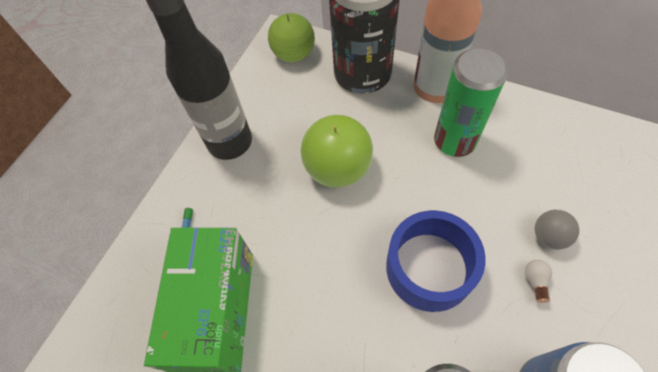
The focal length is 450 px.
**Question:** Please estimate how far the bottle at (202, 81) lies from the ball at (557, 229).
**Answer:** 38.6 cm

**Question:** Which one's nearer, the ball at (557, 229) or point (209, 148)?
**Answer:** the ball at (557, 229)

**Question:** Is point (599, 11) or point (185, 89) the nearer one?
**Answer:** point (185, 89)

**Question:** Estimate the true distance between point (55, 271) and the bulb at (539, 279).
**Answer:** 142.9 cm

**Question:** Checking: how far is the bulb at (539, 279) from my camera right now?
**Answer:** 45.1 cm

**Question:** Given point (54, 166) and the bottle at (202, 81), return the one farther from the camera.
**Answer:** point (54, 166)

